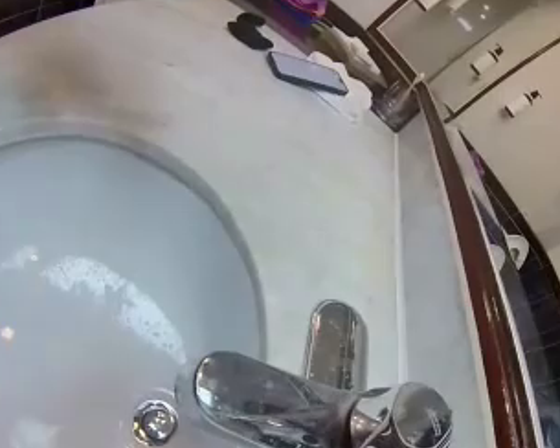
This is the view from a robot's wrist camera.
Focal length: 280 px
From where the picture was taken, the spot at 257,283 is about 26 centimeters away.
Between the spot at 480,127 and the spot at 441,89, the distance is 25 centimeters.
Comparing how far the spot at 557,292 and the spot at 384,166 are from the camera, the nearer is the spot at 384,166.
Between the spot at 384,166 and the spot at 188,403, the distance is 55 centimeters.
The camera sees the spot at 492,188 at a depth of 118 centimeters.
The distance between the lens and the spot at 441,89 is 110 centimeters.
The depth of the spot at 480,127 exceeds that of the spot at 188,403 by 98 centimeters.
